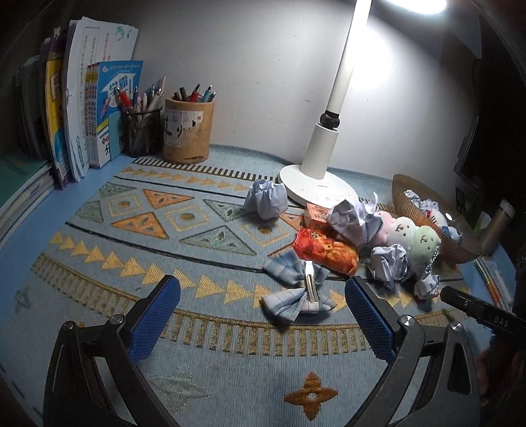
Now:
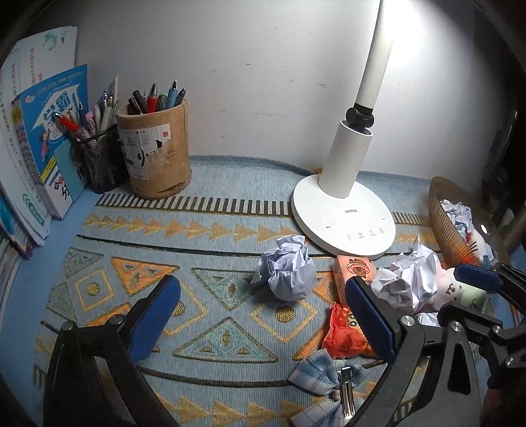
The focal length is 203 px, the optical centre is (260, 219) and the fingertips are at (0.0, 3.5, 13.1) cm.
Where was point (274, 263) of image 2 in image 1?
[260, 185]
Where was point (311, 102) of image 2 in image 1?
[298, 113]
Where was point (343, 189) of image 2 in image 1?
[317, 172]
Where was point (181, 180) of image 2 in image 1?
[202, 154]
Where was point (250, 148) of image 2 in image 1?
[253, 143]
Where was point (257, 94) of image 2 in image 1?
[262, 104]
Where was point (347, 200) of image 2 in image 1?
[321, 181]
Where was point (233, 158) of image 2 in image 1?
[240, 149]
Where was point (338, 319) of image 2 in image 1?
[303, 234]
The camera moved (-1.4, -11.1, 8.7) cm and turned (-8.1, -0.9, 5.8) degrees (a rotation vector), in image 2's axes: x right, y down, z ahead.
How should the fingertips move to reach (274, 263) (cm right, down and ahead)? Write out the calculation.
Same point in image 1: (260, 185)
Lens distortion: small
With the camera's turn undone = (260, 185) rotated by (8.1, 0.9, -5.8) degrees = (258, 155)
Shift in y = 155 - 263 = -108 px
Pixels from centre = 155 - 219 = -64 px
Depth = (focal length * move down - pixels from centre * move ahead) / shift = (203 * (-11.1) - (-64) * 8.7) / (-108) = (-2253.3 - (-556.8)) / (-108) = -1696.5 / (-108) = 15.7 cm
Right of the camera = (x - centre x) * depth / focal length = (274 - 260) * 15.7 / 203 = 1.1 cm
Down from the camera = (y - centre y) * depth / focal length = (263 - 219) * 15.7 / 203 = 3.4 cm
From the fingertips = (right, down, depth) - fingertips = (1.1, 3.4, 15.7) - (0.0, 3.5, 13.1) = (1.1, -0.1, 2.6) cm
Between the fingers? no
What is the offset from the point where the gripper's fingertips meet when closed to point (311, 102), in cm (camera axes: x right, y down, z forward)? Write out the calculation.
Same point in image 1: (298, 113)
Lens distortion: too large to triangulate
Estimated depth ≈ 25.5 cm
Right of the camera ≈ 7.4 cm
Down from the camera ≈ -17.1 cm
From the fingertips = (right, down, depth) - fingertips = (7.4, -17.1, 25.5) - (0.0, 3.5, 13.1) = (7.4, -20.6, 12.4) cm
Between the fingers? no
